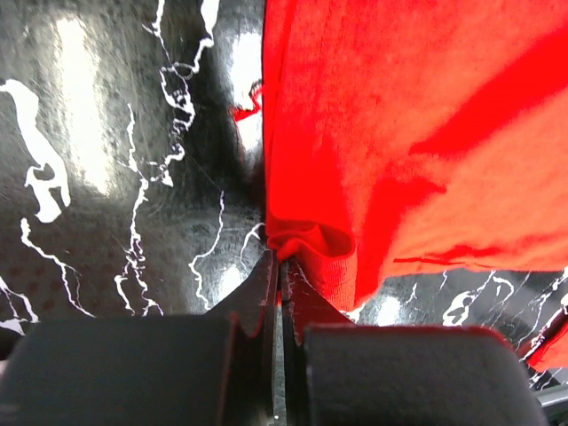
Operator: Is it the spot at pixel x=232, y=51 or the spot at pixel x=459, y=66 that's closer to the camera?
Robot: the spot at pixel x=232, y=51
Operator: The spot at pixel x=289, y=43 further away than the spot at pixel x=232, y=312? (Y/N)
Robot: Y
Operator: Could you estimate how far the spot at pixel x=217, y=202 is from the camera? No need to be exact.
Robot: 15 cm
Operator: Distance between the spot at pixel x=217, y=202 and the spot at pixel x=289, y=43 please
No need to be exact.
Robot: 7 cm
